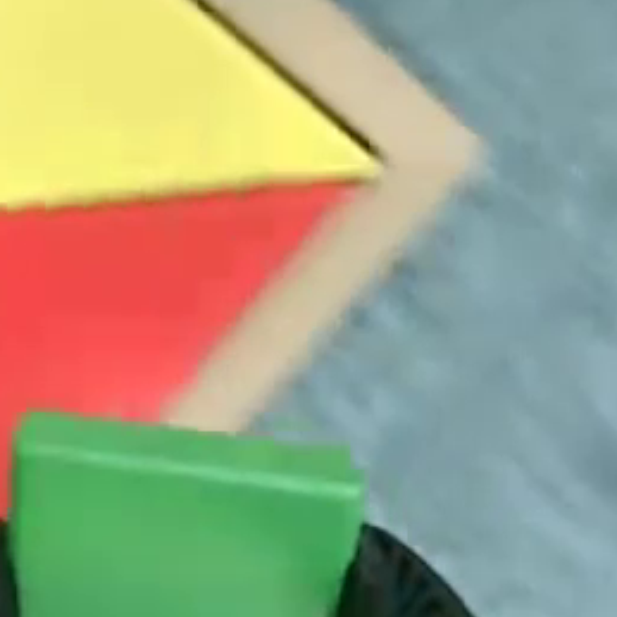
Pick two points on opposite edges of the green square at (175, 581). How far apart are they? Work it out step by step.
Real size ≈ 3.7 cm
Endpoints: (10, 562), (339, 601)
Size in the image = √((339 - 10)² + (601 - 562)²) = 331 px
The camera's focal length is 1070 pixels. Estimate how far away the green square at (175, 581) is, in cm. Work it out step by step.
Depth = focal length · real size / size in the image = 1070 · 3.7 / 331 = 12.0 cm
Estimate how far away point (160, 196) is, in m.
0.149
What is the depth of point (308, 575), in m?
0.117
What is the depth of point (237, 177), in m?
0.148
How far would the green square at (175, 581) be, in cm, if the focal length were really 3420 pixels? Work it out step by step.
Depth = focal length · real size / size in the image = 3420 · 3.7 / 331 = 38.2 cm
